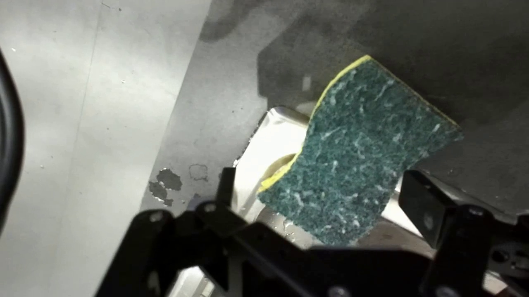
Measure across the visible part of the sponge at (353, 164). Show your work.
Physical size: about 10.6 cm
Edge pixels: (303, 229), (412, 90)
Size in the image = sqrt((412 - 303)^2 + (229 - 90)^2) = 177 px
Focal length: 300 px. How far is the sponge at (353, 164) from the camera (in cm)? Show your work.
Distance from the camera = focal length * physical size / size in the image = 300 * 10.6 / 177 = 18.0 cm
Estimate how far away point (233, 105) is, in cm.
21.5
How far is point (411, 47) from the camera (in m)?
0.181
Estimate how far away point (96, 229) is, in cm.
154.4
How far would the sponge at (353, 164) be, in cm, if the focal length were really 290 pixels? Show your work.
Distance from the camera = focal length * physical size / size in the image = 290 * 10.6 / 177 = 17.4 cm
